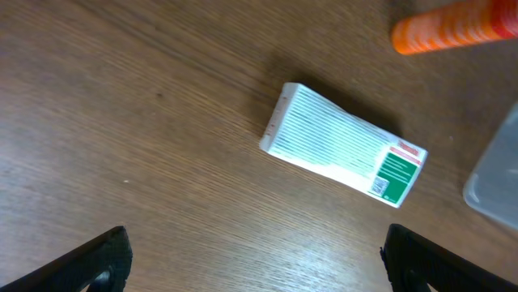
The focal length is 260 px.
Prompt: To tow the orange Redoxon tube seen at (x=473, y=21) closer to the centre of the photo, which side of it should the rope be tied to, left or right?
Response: left

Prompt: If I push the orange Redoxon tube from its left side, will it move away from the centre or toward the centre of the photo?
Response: away from the centre

